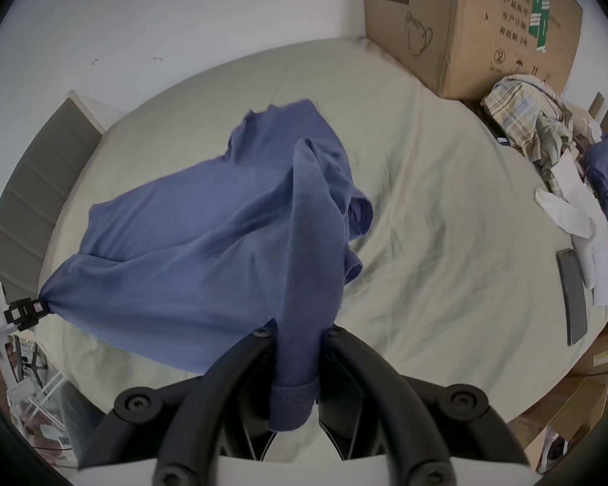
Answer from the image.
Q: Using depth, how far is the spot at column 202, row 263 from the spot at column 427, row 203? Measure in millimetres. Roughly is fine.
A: 300 millimetres
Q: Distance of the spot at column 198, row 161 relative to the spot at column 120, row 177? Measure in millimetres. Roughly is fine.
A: 311 millimetres
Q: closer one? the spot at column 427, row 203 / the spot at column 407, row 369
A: the spot at column 407, row 369
